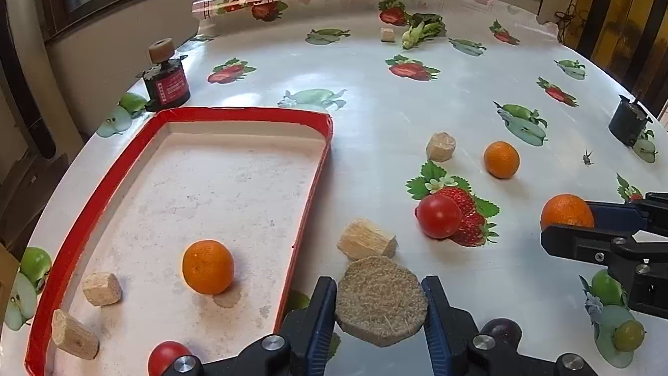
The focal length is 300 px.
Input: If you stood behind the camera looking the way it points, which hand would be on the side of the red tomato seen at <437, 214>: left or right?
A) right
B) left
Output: A
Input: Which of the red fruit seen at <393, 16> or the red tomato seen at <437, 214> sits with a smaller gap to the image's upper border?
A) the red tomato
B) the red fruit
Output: B
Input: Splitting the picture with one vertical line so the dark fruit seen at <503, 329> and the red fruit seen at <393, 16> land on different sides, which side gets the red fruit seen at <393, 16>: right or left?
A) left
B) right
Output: A
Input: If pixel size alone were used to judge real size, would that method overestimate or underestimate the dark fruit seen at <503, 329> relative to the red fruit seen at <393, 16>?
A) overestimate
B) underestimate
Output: A
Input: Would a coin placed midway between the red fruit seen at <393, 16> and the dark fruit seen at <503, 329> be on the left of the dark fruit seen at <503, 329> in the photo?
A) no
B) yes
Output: B
